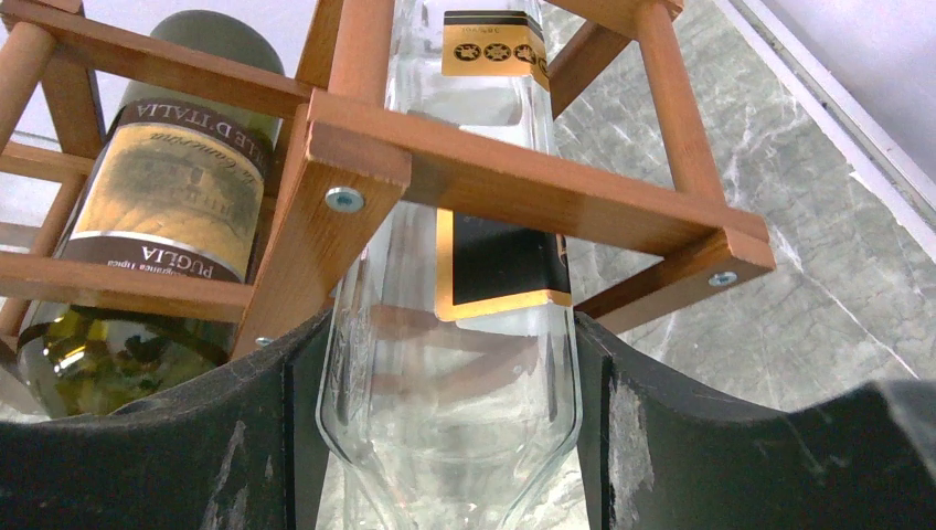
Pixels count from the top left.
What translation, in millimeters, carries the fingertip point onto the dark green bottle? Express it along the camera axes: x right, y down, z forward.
(-126, -38, 51)
